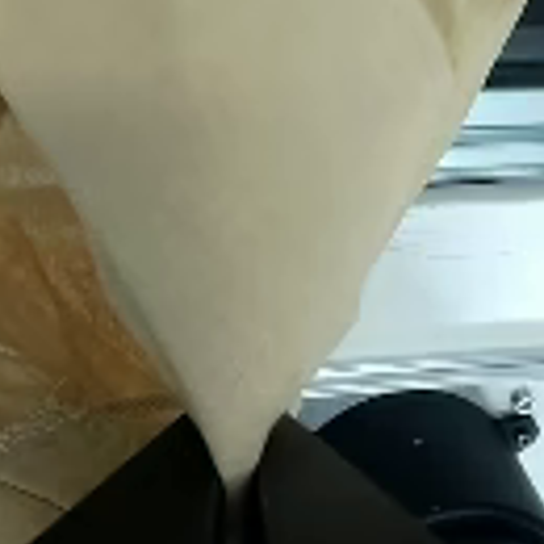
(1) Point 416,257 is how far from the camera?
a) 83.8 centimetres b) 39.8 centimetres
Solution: b
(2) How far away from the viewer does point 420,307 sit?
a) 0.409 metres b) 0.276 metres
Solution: a
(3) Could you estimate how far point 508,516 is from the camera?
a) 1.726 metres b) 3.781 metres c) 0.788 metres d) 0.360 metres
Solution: d
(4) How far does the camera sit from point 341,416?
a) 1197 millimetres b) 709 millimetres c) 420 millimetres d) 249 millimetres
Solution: c
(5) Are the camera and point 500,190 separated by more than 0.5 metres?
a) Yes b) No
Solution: b
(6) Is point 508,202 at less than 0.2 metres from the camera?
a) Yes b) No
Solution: b
